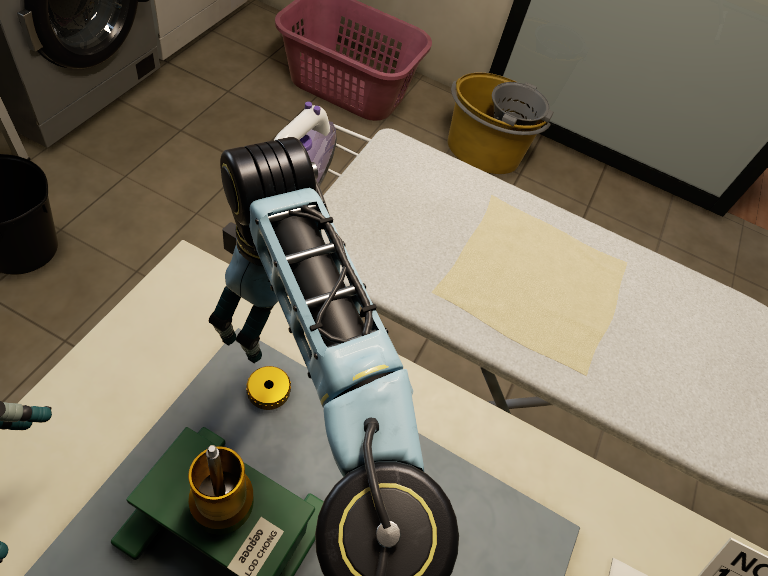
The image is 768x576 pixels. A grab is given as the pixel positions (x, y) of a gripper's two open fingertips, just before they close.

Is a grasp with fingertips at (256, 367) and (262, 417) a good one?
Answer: Yes

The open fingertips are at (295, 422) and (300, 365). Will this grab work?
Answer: No

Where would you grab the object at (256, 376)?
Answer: [[239, 390], [297, 389]]

